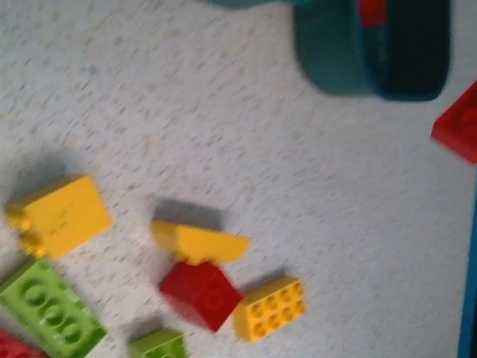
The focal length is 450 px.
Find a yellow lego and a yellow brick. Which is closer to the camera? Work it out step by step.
Yellow lego: pixel (60, 216), depth ≈ 23.0 cm
Yellow brick: pixel (194, 245), depth ≈ 28.7 cm
Compare the depths: 23.0 < 28.7
Closer: yellow lego
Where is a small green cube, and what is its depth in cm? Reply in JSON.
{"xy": [158, 357], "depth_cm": 28.8}
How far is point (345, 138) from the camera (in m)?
0.432
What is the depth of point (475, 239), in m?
0.662
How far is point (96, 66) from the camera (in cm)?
26.8
